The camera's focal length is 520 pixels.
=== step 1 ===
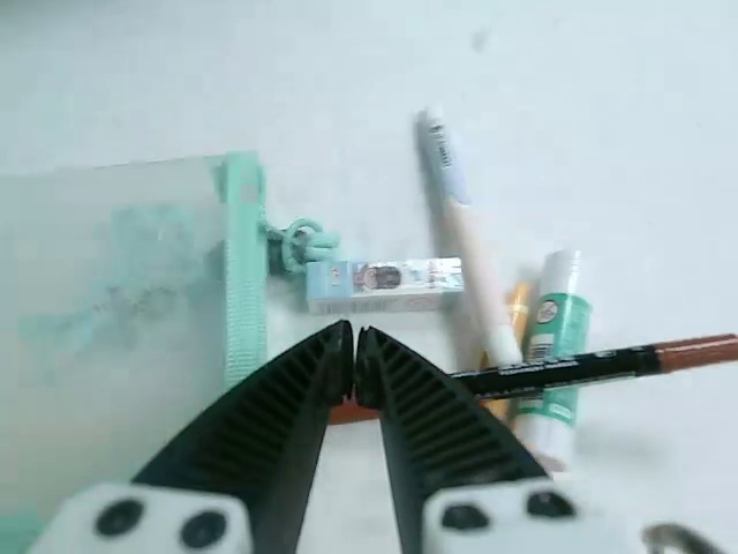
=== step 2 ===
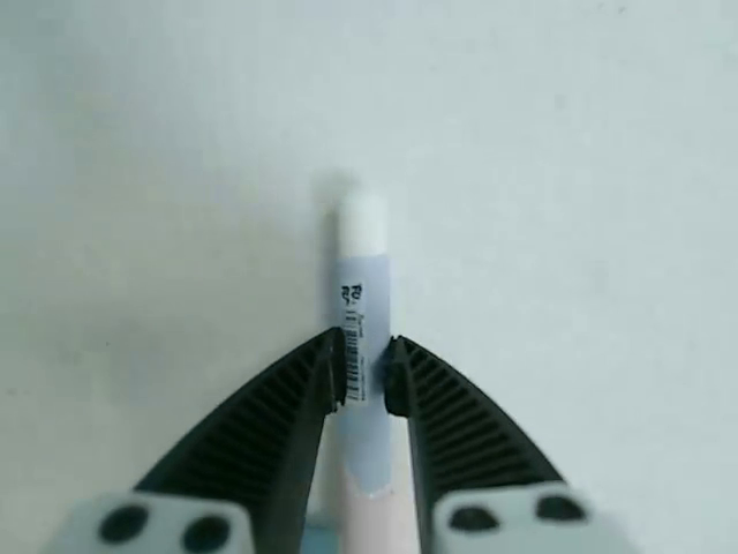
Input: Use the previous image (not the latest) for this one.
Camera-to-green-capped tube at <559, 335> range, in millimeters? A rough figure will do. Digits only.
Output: 186
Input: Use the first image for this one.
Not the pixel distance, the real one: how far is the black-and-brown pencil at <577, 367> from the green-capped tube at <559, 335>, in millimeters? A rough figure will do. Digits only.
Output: 21
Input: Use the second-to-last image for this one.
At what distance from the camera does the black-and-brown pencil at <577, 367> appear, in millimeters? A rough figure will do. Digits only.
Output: 166
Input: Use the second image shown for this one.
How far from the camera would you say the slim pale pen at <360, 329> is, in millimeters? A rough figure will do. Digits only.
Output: 135
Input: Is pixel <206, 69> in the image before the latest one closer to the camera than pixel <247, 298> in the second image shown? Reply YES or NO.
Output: NO
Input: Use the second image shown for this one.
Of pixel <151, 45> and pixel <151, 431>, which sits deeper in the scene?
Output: pixel <151, 431>
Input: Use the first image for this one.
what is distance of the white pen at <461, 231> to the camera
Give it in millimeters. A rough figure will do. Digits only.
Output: 218
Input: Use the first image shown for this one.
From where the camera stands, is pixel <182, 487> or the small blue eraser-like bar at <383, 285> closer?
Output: pixel <182, 487>
